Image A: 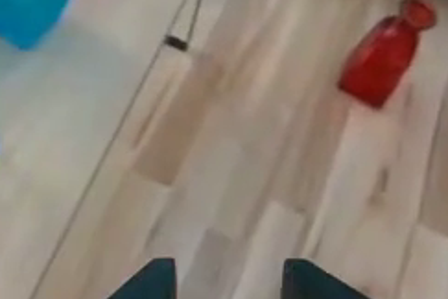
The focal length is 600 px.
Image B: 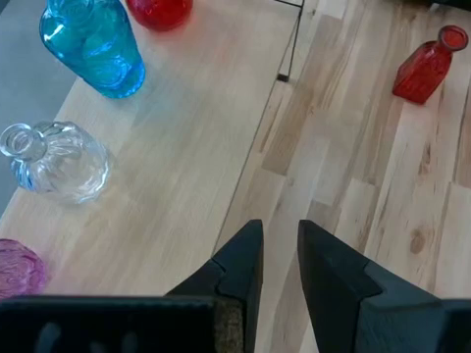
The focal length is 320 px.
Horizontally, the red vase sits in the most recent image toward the right.
